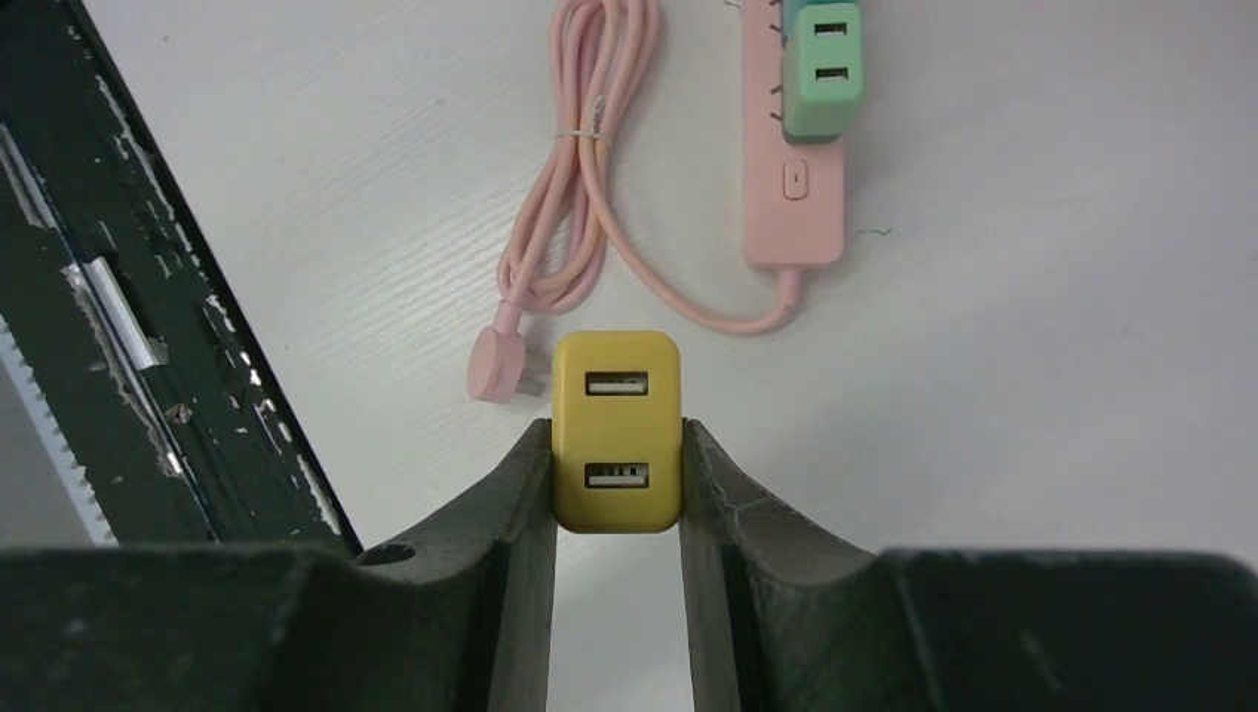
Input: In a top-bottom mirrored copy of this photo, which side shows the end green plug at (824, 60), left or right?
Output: right
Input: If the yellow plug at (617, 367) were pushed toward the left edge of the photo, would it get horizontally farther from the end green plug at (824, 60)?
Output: yes
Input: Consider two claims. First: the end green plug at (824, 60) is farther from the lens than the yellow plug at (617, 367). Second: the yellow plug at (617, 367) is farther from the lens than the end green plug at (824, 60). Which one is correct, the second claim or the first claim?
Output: the first claim
